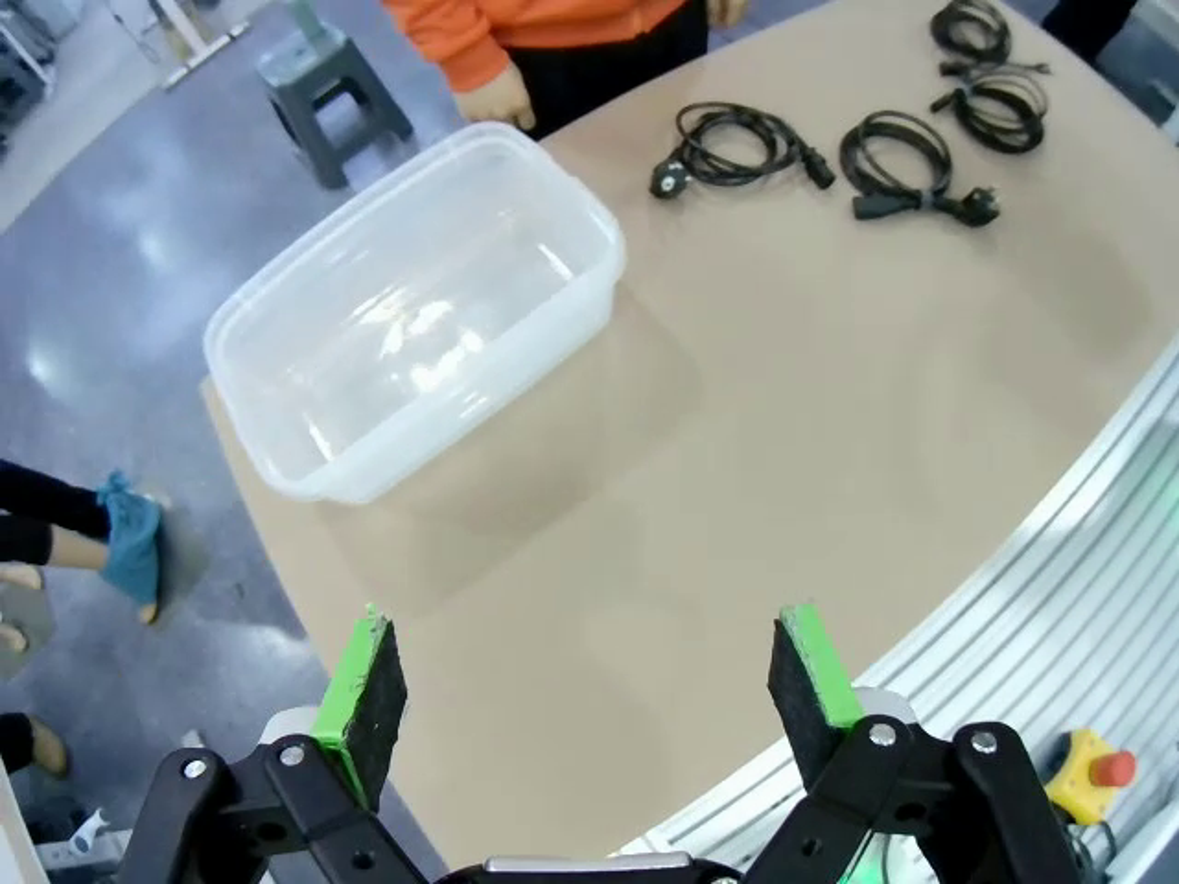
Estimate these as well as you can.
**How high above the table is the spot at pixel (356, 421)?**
about 2 cm

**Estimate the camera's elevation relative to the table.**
about 52 cm

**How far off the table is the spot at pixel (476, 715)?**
about 0 cm

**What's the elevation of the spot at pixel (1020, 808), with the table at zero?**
about 43 cm

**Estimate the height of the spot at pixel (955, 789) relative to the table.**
about 42 cm

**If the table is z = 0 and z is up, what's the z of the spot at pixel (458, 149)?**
about 11 cm

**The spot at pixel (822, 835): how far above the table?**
about 43 cm

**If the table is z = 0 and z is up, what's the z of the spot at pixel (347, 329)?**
about 3 cm

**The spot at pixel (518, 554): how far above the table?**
about 0 cm

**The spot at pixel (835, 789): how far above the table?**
about 42 cm

